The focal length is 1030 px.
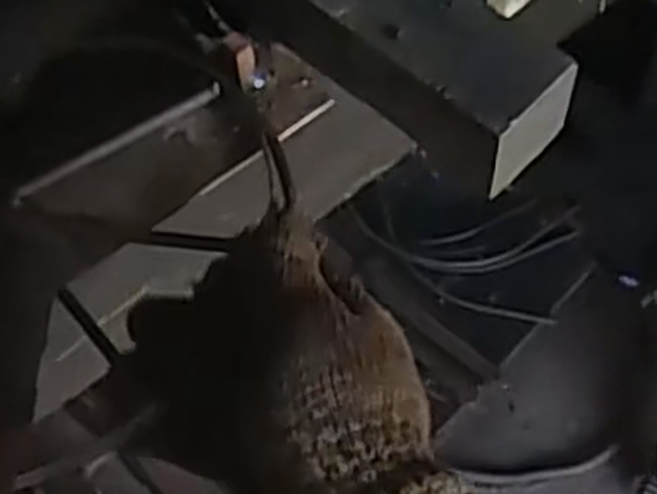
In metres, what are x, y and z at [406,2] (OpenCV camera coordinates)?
(0.032, -0.101, 0.419)

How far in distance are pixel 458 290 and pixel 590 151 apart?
0.19m

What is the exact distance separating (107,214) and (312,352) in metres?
0.13

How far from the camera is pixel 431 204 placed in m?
1.05

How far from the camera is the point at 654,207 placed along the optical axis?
39.72 inches

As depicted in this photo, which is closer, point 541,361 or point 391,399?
point 391,399

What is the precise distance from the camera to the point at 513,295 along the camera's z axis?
101.9cm

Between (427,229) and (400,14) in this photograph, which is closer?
(400,14)

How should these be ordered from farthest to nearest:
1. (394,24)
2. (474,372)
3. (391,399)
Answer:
1. (474,372)
2. (394,24)
3. (391,399)

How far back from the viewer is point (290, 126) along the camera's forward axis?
447 millimetres

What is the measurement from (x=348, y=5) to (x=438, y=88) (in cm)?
5.5

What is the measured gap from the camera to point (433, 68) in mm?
406

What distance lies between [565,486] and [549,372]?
0.528 feet

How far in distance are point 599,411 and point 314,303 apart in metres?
1.08

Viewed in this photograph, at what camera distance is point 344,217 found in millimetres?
1042

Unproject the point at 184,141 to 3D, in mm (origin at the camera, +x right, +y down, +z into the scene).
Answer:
(-63, -46, 445)

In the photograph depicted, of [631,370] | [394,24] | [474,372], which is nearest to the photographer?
[394,24]

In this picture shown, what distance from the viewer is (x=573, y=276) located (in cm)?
100.9

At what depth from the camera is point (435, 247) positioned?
3.436 feet

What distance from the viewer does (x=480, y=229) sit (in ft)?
3.45

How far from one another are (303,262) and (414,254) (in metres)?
0.66

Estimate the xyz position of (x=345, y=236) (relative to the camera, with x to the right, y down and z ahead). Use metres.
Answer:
(0.017, -0.011, 1.038)

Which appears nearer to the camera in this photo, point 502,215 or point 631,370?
point 502,215
